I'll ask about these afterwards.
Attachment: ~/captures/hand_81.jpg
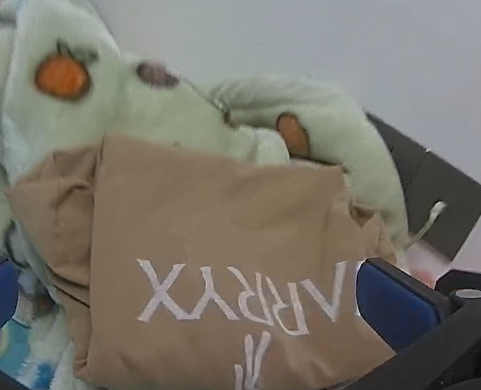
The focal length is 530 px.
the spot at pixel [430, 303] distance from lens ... 10.4 centimeters
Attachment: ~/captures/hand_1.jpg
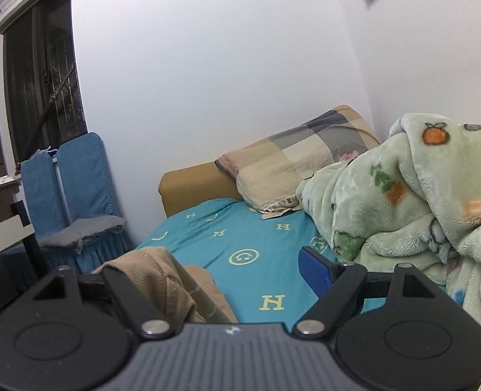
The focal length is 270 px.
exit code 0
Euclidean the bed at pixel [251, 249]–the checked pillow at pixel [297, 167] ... 43.5 centimeters
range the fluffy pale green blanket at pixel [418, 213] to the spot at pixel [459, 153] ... 12.8 centimeters
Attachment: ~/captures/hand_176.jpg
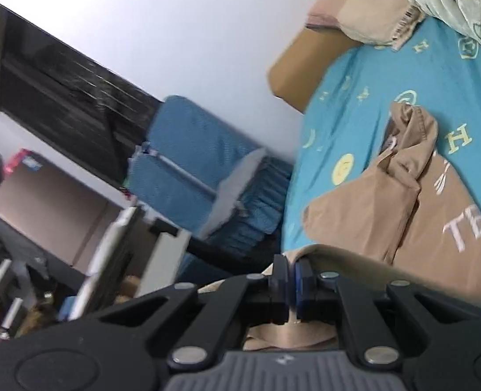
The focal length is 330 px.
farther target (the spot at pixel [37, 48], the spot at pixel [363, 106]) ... The spot at pixel [37, 48]
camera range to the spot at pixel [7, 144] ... 215.7 centimeters
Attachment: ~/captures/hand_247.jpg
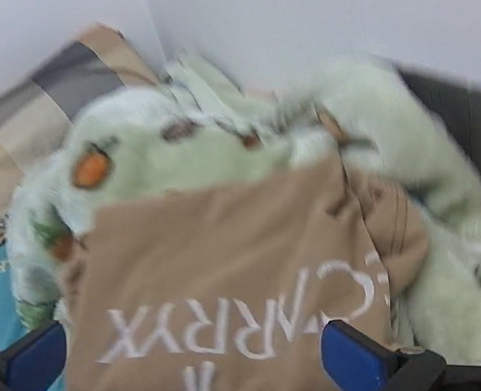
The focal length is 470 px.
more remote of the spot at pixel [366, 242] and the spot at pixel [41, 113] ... The spot at pixel [41, 113]
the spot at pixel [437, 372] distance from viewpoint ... 8.1 centimeters
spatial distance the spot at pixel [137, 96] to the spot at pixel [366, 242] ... 34.9 centimeters
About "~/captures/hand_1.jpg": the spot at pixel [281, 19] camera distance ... 111.5 centimeters
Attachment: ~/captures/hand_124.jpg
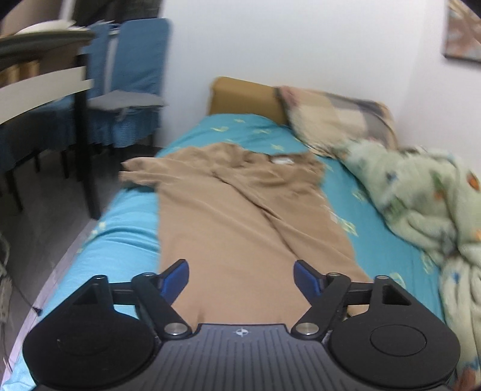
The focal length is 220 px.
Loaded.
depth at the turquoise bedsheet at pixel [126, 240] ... 30.0 centimeters
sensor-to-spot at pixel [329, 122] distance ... 88.7 centimeters
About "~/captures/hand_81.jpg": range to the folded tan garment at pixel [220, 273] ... 34.8 centimeters
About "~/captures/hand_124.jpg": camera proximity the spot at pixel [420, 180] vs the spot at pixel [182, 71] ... The spot at pixel [420, 180]
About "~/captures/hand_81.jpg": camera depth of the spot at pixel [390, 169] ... 49.9 centimeters
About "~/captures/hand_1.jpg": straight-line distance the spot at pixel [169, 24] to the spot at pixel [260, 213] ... 109.9 centimeters
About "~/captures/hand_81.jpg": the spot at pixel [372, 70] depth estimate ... 57.8 centimeters
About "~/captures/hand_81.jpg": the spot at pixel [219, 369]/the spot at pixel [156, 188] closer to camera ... The spot at pixel [219, 369]
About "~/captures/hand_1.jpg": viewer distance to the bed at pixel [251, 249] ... 67.2 centimeters
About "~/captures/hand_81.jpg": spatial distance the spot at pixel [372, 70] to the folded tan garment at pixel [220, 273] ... 34.1 centimeters
